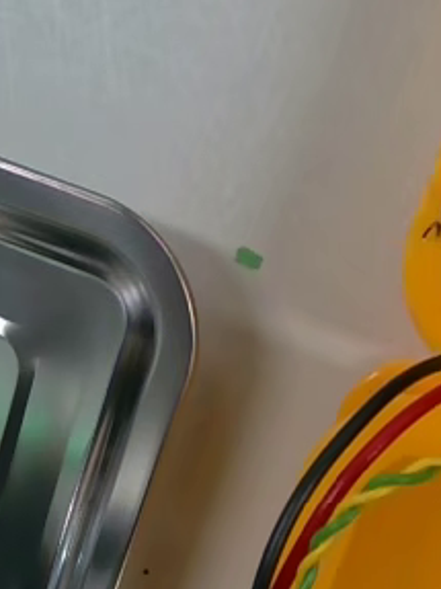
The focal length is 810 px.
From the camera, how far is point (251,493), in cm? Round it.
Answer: 26
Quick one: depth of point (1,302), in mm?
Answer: 263
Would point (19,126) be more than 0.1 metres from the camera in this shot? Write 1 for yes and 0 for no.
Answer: 1
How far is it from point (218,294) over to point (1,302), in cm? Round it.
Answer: 7
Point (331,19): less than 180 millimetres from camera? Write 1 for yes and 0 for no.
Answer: 0
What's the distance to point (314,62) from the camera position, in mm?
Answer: 234
